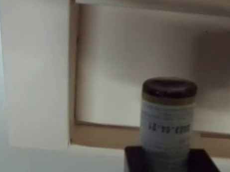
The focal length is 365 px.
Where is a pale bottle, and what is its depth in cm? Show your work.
Position in the image: (168, 122)
Endpoints: (139, 145), (189, 151)
Size in the image = √((189 − 139)² + (151 − 145)²) = 50 px
Actual size ≈ 2.2 cm
Depth = focal length × actual size / size in the image = 365 × 2.2 / 50 = 16.1 cm
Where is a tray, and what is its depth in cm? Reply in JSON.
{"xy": [37, 75], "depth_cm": 19.7}
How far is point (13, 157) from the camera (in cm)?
25.6
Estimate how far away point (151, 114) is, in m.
0.159
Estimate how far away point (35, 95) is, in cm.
20.4
